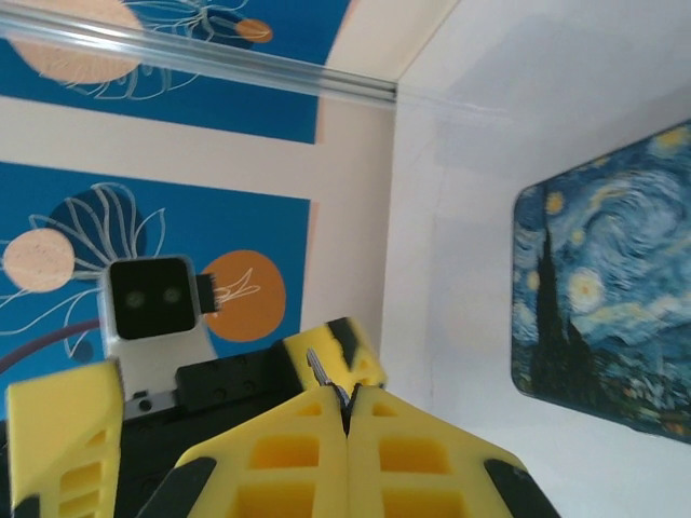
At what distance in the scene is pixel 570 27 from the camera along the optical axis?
1.147 ft

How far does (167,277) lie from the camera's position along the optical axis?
0.728 ft

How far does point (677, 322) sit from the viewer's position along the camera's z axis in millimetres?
169

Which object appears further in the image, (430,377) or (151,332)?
(430,377)

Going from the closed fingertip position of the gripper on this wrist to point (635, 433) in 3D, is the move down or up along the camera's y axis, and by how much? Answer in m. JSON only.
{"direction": "down", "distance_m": 0.075}

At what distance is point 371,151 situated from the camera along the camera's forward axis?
0.835 meters

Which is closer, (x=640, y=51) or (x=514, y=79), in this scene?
(x=640, y=51)

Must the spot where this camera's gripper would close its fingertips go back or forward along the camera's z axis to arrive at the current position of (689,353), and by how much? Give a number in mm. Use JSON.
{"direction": "forward", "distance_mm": 70}

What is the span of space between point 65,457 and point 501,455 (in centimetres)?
11.3

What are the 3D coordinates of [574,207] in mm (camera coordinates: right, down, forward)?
(125, -28, 228)

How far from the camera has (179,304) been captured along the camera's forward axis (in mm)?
222

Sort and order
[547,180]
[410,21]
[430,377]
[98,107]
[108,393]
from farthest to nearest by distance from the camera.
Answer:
[98,107] > [410,21] > [430,377] > [547,180] > [108,393]

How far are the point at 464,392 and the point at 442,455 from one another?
0.418 m

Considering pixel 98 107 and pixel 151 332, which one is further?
pixel 98 107

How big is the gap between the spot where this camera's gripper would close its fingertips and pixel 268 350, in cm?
14.5

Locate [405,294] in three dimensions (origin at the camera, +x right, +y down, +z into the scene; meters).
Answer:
(0.094, 0.053, 0.645)

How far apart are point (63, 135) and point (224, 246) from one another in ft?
1.059

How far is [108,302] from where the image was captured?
0.204 metres

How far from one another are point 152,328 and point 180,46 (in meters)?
0.698

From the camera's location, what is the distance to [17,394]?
12.1 centimetres

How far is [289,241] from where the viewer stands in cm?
78.1

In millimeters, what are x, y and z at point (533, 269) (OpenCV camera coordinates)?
(116, 6, 257)

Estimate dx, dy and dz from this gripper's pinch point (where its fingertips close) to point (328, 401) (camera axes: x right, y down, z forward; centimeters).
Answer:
(-0.4, -0.5, -1.1)

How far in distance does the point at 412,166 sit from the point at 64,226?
1.894 feet

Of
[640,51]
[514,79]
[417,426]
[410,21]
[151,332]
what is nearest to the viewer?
[417,426]

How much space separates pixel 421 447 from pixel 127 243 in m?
0.748

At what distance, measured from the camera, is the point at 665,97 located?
10.34 inches
